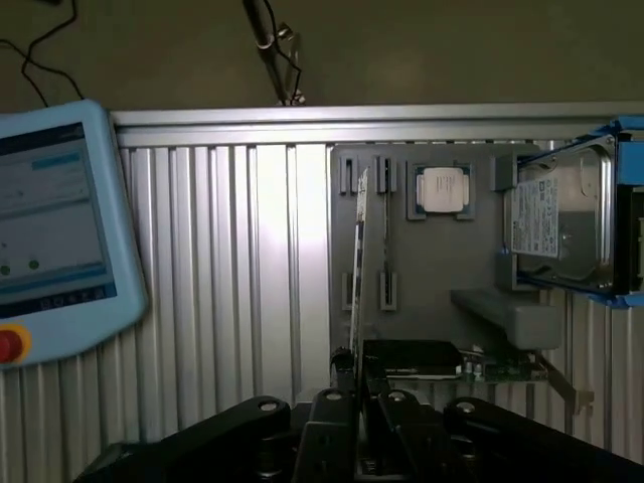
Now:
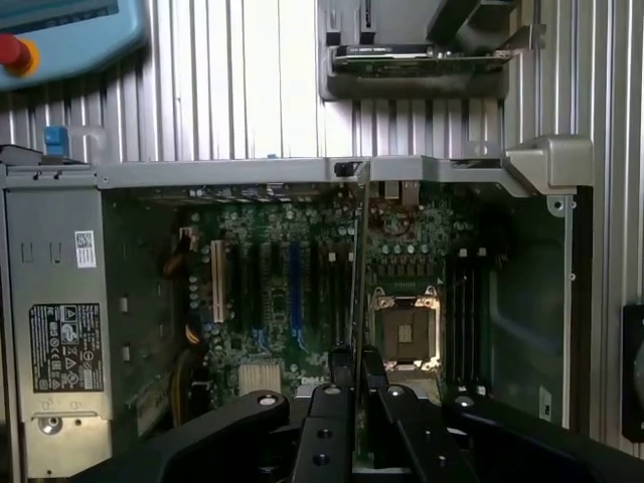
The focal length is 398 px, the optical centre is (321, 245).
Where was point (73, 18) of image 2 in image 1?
[70, 298]
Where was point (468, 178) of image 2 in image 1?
out of view
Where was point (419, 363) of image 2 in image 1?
out of view
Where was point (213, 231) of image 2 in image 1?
out of view
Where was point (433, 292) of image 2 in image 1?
out of view
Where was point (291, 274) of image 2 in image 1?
out of view
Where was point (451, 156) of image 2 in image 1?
hidden
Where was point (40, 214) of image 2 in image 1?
out of view
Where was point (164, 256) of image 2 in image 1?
out of view
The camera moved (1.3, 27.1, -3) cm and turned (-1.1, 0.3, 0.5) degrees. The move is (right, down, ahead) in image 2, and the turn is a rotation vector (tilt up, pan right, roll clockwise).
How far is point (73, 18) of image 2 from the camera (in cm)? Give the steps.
In image 1: (70, 298)
Lens distortion: small
With the camera's turn undone = (70, 298) rotated by (1.1, -0.3, -0.5) degrees = (68, 293)
Disparity in y = 293 - 18 = 275 px
Pixels from centre = 293 - 245 = 48 px
Depth = (focal length * move down - pixels from centre * move ahead) / disparity = (398 * 27.1 - 48 * (-3)) / 275 = (10785.8 - (-144)) / 275 = 10929.8 / 275 = 39.7 cm
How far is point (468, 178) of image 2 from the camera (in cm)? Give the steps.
In image 1: out of view, so can't triangulate
Estimated depth: about 28.6 cm
